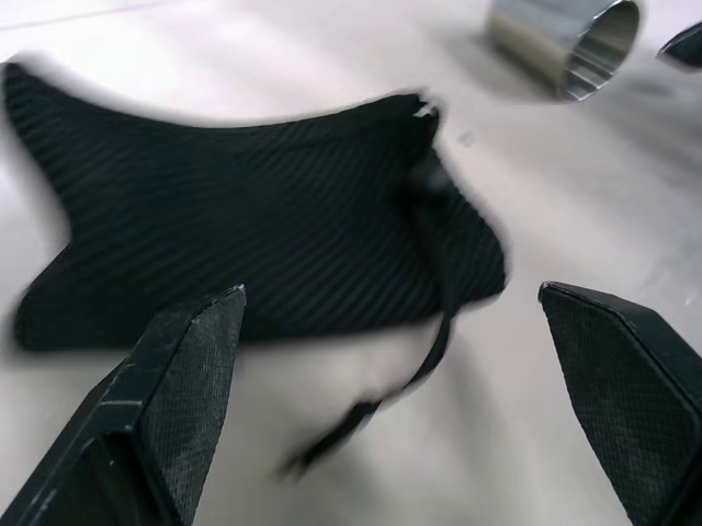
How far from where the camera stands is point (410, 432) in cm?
12.1

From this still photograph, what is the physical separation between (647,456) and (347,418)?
7.3 centimetres

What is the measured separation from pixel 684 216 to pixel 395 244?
0.159 meters

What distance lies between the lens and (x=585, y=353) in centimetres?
8.3

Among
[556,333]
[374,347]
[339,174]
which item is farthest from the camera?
[339,174]

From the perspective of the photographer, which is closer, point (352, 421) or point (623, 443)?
point (623, 443)

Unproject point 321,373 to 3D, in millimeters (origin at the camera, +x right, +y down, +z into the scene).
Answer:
(-9, 32, 126)

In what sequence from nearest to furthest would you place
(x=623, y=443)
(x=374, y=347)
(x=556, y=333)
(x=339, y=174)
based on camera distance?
(x=623, y=443) < (x=556, y=333) < (x=374, y=347) < (x=339, y=174)

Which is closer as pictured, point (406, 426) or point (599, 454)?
point (599, 454)

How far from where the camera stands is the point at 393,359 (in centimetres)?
13.4

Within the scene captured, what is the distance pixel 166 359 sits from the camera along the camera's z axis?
0.065m

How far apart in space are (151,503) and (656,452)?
2.88 inches

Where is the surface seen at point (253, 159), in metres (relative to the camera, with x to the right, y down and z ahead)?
(-0.040, -0.043, 0.177)

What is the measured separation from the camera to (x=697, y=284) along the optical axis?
18.1cm

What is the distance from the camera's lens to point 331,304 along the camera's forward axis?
0.139m

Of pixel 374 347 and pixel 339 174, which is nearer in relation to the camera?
pixel 374 347

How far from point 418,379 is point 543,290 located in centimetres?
4.8

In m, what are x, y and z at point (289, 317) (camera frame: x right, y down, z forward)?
(-0.019, 0.016, 0.133)

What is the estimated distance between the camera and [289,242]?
149 millimetres

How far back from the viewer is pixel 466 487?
114 millimetres

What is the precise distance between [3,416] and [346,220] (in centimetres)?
11.5

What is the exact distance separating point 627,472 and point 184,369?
74mm

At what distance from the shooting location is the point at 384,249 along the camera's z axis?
157 mm
